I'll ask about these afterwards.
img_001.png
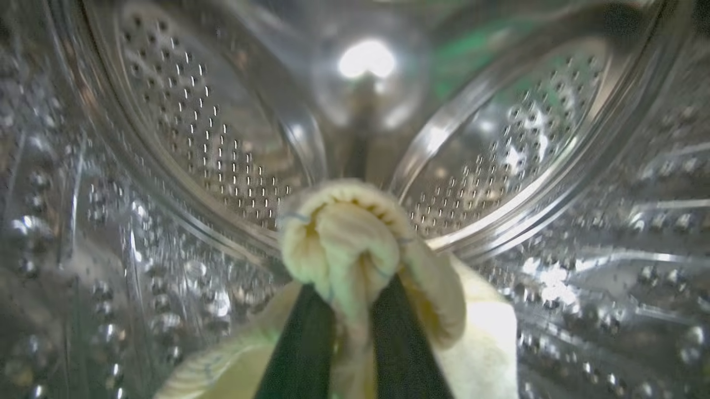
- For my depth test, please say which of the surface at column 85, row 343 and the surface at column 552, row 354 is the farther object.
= surface at column 552, row 354
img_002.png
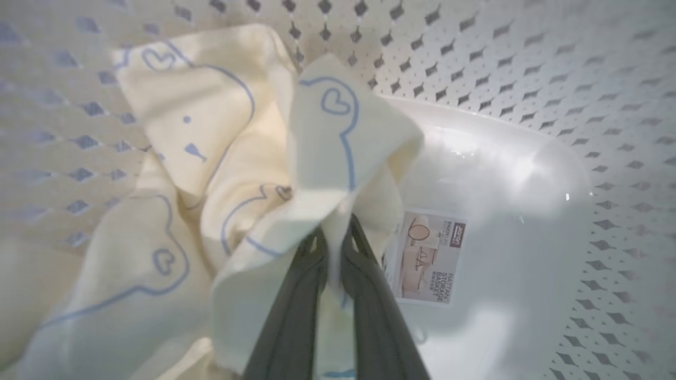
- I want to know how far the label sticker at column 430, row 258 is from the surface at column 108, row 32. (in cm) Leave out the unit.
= 20.1
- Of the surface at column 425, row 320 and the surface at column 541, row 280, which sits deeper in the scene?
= surface at column 425, row 320
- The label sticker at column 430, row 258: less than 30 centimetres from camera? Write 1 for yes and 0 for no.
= 1
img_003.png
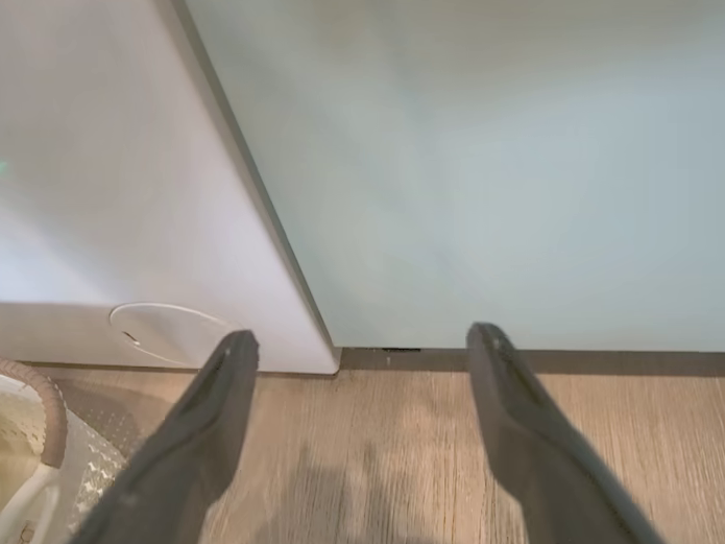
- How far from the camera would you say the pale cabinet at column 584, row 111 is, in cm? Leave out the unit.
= 18.7
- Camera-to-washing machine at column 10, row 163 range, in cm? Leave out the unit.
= 24.4
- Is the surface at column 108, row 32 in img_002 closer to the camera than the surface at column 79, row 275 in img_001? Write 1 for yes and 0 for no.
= 1
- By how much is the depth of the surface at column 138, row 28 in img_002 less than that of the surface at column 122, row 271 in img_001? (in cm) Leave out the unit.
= 8.2
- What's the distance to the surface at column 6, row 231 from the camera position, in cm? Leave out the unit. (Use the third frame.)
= 29.3
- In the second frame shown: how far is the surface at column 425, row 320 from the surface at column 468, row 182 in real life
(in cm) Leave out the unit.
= 9.7
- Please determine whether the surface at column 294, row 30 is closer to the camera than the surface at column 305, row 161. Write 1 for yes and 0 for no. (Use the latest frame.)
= 1
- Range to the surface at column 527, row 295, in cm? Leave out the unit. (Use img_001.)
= 22.7
